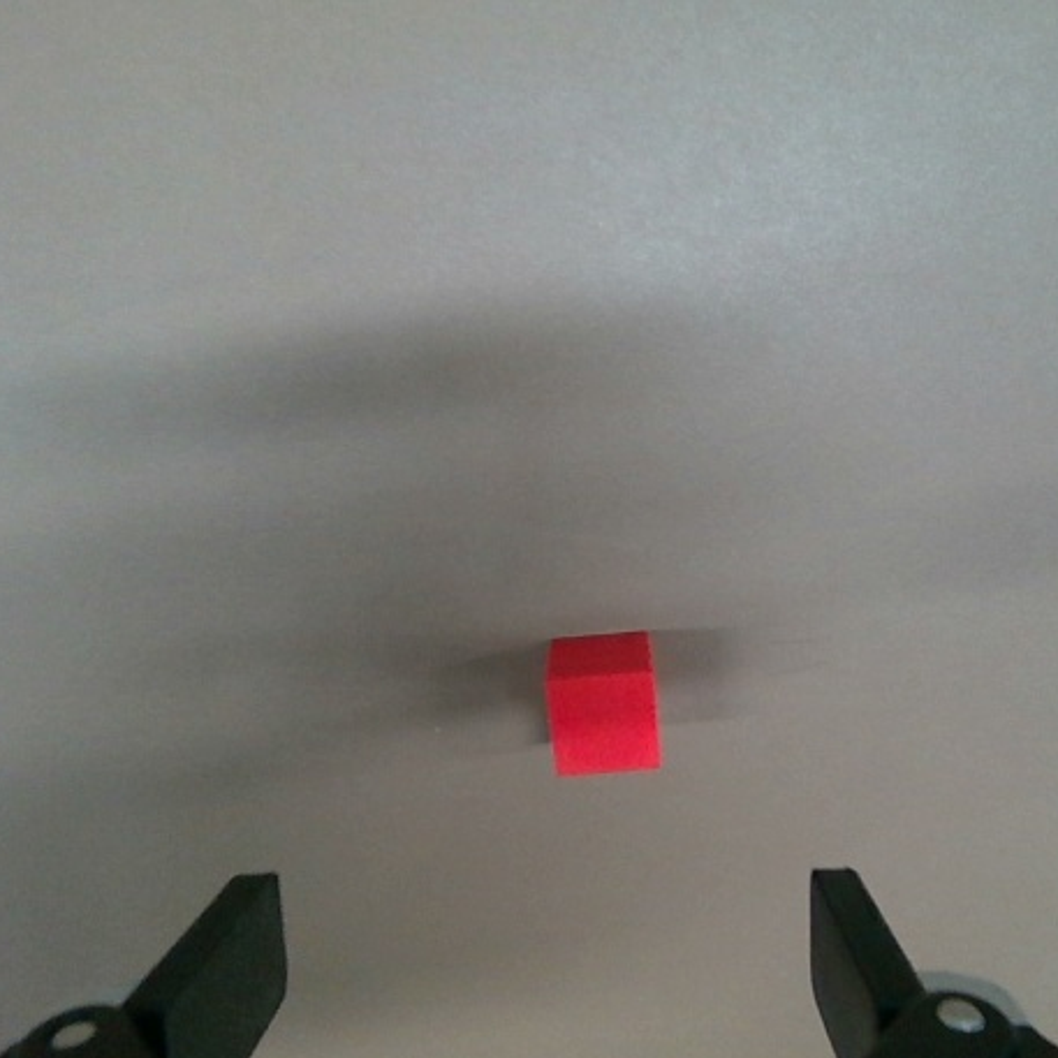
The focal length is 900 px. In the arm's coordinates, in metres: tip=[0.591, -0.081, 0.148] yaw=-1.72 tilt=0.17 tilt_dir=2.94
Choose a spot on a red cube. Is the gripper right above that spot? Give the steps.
Red cube: pixel (598, 677)
Where the gripper would land: (574, 602)
Error right in the picture ≈ 0.008 m
Error up in the picture ≈ -0.015 m
Picture right, in the arm's axes = (cos(yaw), sin(yaw)) = (cos(-1.72), sin(-1.72)) = (-0.149, -0.989)
Picture up, in the arm's axes = (-sin(yaw), cos(yaw)) = (0.989, -0.149)
Move = error right × picture right + error up × picture up = 0.008 × (-0.149, -0.989) + (-0.015) × (0.989, -0.149) = (-0.016, -0.006) m
Goal = tip + move = (0.591, -0.081) + (-0.016, -0.006) = (0.575, -0.087) m
Length of the move = √((-0.016)² + (-0.006)²) = 0.017 m
Lined up (within 0.02 m)? 0.017 < 0.02, so yes
